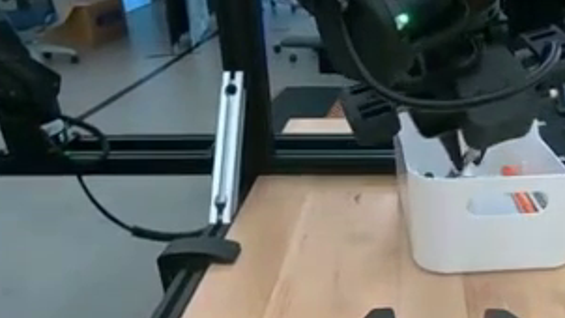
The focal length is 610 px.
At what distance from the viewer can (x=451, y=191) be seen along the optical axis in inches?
15.98

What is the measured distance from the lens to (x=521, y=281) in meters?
0.416

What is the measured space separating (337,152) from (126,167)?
22.2 cm

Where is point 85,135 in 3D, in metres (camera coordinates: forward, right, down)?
(0.724, -0.213, -0.023)

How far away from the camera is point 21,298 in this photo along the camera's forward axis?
6.577 feet

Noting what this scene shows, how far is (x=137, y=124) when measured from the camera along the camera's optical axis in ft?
11.138

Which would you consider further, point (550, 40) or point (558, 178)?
point (550, 40)

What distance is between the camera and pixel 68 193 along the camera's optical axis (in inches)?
109.43

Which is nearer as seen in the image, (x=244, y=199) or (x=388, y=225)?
(x=388, y=225)

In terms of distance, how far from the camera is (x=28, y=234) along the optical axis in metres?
2.434

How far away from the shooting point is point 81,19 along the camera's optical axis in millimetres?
5178

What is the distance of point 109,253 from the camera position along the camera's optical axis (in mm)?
2230

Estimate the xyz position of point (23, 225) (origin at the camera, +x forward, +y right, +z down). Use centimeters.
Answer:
(251.0, -97.6, 26.5)

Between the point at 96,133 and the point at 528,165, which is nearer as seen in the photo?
the point at 528,165

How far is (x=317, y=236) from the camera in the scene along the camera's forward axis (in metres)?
0.510

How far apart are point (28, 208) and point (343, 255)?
2430mm

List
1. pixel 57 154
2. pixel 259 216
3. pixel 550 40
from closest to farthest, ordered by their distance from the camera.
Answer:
pixel 550 40
pixel 259 216
pixel 57 154

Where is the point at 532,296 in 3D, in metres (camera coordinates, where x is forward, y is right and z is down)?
(0.397, 0.174, 0.095)

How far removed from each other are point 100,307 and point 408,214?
1.658 meters

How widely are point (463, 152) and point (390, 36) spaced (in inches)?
6.89

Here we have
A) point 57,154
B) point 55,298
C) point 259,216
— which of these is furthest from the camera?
point 55,298

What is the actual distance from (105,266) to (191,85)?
2.109 m

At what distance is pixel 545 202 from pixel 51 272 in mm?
2003
